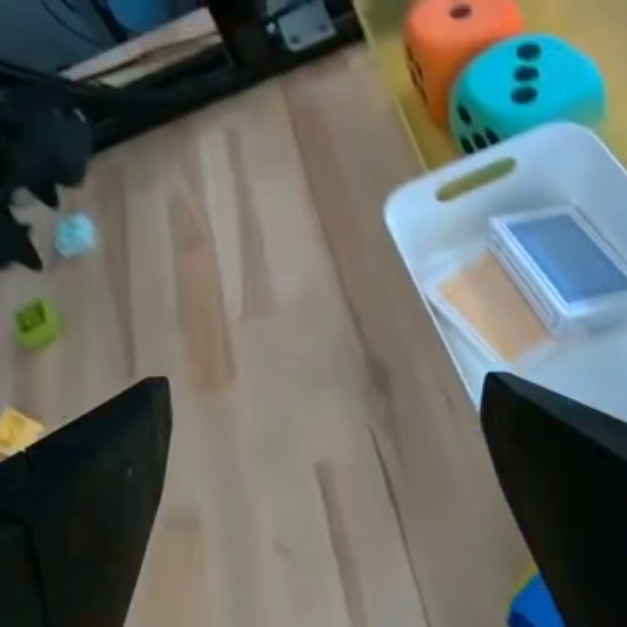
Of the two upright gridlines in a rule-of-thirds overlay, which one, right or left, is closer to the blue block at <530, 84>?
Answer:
Right
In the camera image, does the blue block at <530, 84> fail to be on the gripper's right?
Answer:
No
